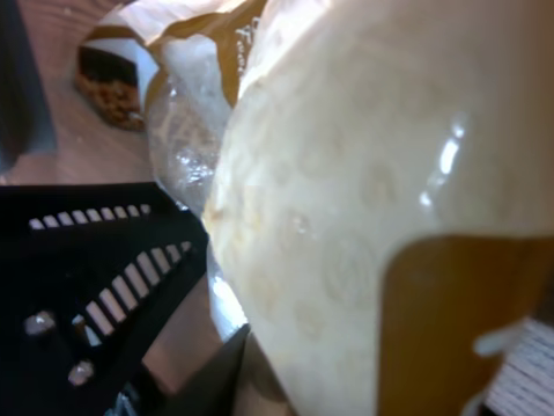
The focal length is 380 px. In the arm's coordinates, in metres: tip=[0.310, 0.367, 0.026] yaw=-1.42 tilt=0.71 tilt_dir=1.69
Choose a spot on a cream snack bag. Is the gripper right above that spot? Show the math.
Cream snack bag: pixel (425, 119)
Going straight down, the gripper lands at: (400, 285)
Gap right in the picture ≈ 0.020 m
Gap up in the picture ≈ 0.059 m
Picture right, in the arm's axes = (cos(yaw), sin(yaw)) = (cos(-1.42), sin(-1.42)) = (0.150, -0.989)
Picture up, in the arm's axes = (-sin(yaw), cos(yaw)) = (0.989, 0.150)
Move = gap right × picture right + gap up × picture up = 0.020 × (0.150, -0.989) + 0.059 × (0.989, 0.150) = (0.061, -0.011) m
New position = tip + move = (0.310, 0.367) + (0.061, -0.011) = (0.371, 0.356) m
Distance to move = √(0.061² + (-0.011)²) = 0.062 m
Lined up (within 0.02 m)? 0.062 ≥ 0.02, so no
